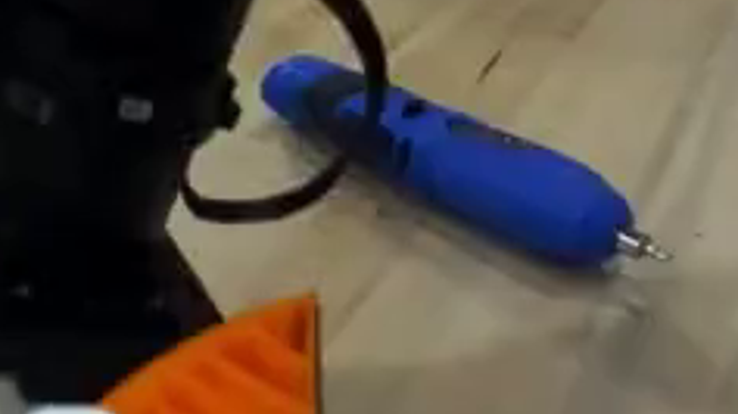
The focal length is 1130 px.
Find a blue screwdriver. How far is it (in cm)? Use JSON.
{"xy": [484, 172], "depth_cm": 50.6}
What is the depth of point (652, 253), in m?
0.501
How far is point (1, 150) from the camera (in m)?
0.238
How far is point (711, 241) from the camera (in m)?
0.538
